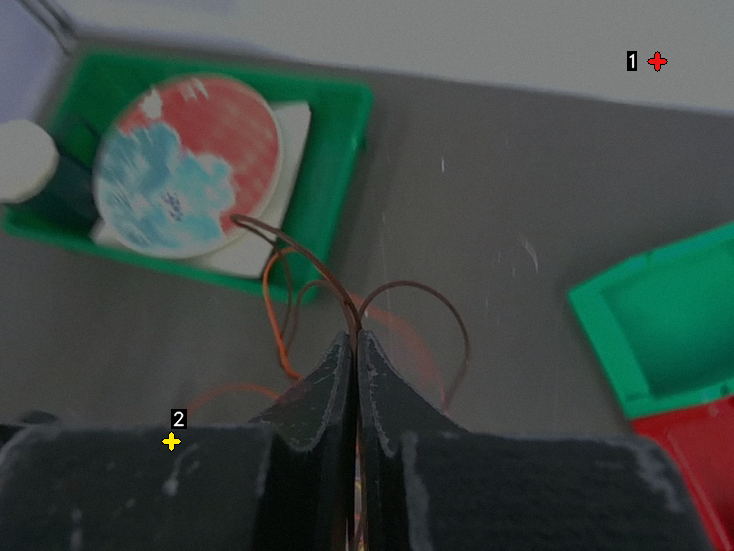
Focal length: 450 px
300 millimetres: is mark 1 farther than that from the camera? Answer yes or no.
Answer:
Yes
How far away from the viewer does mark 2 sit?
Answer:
33 millimetres
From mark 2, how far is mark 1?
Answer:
606 millimetres
